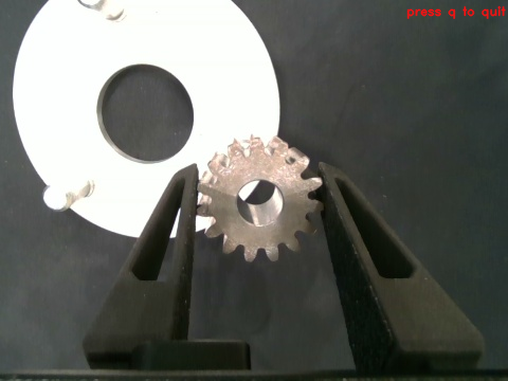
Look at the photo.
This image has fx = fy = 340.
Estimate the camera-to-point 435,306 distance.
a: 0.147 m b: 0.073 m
b: 0.073 m
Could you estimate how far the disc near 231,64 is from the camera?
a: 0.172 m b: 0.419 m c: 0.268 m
a: 0.172 m
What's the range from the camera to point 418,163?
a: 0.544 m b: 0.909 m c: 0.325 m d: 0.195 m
d: 0.195 m
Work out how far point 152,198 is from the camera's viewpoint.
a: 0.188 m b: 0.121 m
a: 0.188 m
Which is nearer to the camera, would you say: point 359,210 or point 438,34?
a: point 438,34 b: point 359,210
b: point 359,210
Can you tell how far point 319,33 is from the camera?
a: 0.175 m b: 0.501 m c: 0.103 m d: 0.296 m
a: 0.175 m
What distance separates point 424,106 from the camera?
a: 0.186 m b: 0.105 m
a: 0.186 m
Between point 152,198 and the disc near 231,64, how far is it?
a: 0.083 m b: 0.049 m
a: 0.083 m
